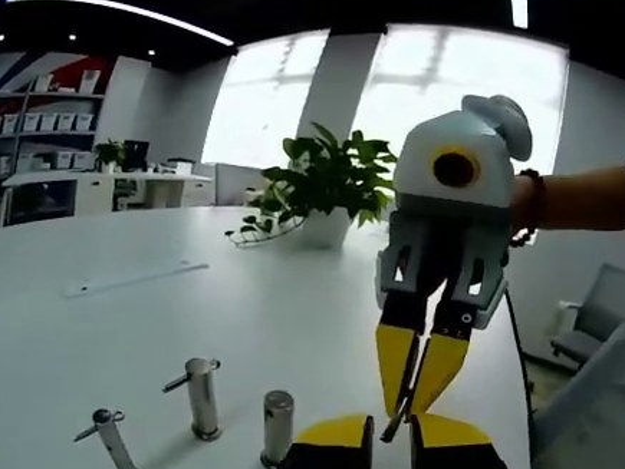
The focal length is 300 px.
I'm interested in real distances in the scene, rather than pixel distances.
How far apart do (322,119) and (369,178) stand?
235.2cm

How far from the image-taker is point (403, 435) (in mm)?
215

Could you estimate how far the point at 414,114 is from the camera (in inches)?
96.36

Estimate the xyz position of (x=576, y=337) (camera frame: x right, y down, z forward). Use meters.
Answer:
(1.534, 0.569, 1.211)

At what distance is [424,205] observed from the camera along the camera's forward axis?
0.180m

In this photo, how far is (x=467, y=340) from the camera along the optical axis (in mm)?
131

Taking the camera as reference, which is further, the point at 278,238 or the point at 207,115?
the point at 207,115

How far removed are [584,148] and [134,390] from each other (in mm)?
2778

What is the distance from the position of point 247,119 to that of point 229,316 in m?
3.846

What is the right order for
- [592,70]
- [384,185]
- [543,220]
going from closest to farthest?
[543,220]
[384,185]
[592,70]

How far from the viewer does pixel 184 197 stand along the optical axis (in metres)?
3.279

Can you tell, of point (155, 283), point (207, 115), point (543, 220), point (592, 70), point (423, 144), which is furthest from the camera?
point (207, 115)

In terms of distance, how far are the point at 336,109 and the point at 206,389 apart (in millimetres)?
2994

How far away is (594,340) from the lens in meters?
1.175

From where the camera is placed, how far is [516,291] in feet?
6.381

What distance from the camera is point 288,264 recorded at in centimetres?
67.3

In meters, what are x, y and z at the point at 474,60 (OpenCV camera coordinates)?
(1.306, -1.638, 2.131)

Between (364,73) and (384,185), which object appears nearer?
(384,185)

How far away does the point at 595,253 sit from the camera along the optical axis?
156.9 cm

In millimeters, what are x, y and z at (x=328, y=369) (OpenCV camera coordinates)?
(13, 145, 308)

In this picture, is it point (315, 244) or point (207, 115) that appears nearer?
point (315, 244)

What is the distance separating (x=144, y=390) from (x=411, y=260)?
0.827ft

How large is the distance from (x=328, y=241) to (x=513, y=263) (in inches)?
72.84
